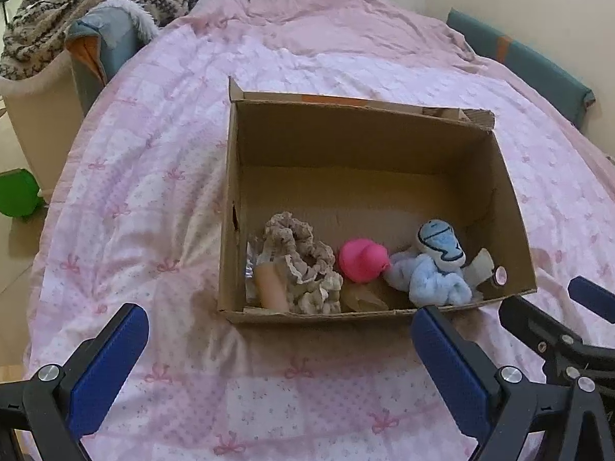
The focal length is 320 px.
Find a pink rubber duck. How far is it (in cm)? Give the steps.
Location: (361, 258)
Edges: (338, 265), (388, 255)
Size in the image = √((388 − 338)² + (265 − 255)²) = 51 px
Actual size ≈ 5.0 cm
Depth = focal length × actual size / size in the image = 320 × 5.0 / 51 = 31.4 cm
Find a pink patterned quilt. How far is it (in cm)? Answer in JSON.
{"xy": [327, 427], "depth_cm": 21.3}
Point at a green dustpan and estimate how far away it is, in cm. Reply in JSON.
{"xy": [11, 191], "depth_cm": 80.1}
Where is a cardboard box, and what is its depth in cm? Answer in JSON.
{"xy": [355, 168], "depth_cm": 37.1}
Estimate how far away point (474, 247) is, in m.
0.322
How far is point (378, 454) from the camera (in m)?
0.194
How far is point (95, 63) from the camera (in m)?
0.428
